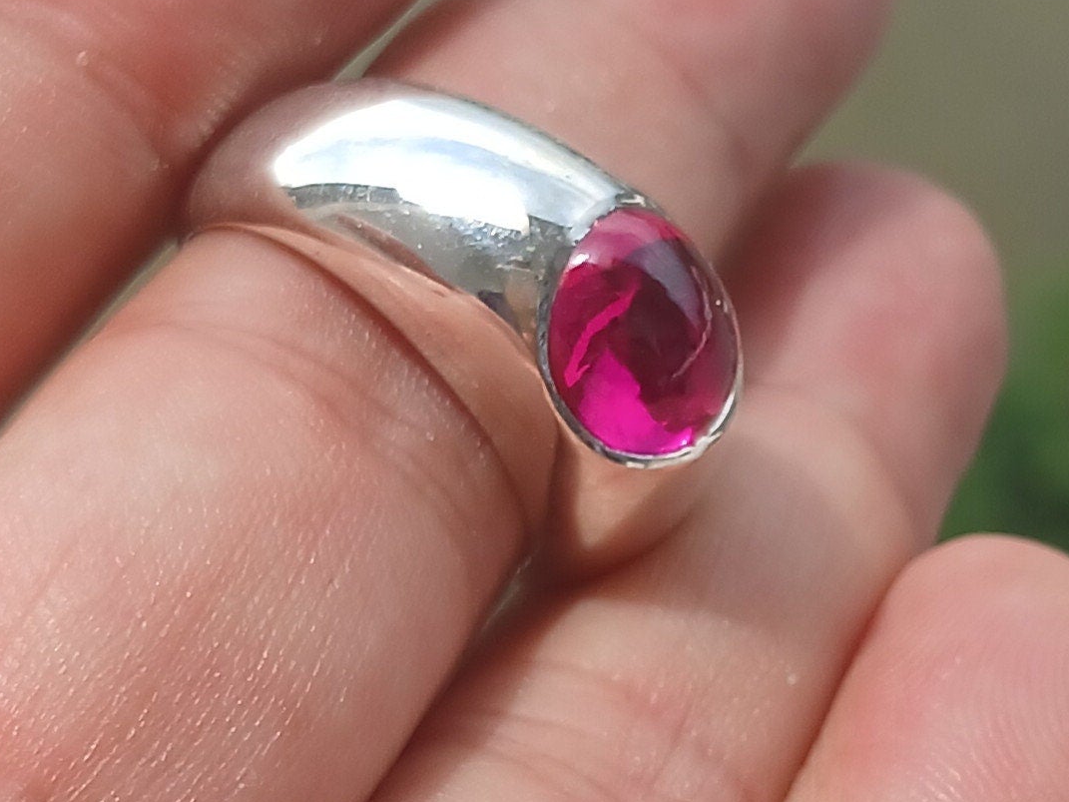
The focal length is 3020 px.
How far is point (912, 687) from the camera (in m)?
0.121
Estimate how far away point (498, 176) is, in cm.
11.7
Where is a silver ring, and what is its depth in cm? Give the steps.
Pixel: (505, 289)
Opposite edges: (273, 101), (701, 456)
Span in the image = sqrt((701 - 273)^2 + (456 - 101)^2) = 556 px
Physical span ≈ 2.2 cm
Depth = focal length * physical span / span in the image = 3020 * 2.2 / 556 = 11.9 cm
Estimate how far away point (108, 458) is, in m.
0.114
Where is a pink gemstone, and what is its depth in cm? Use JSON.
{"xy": [641, 337], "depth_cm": 11.7}
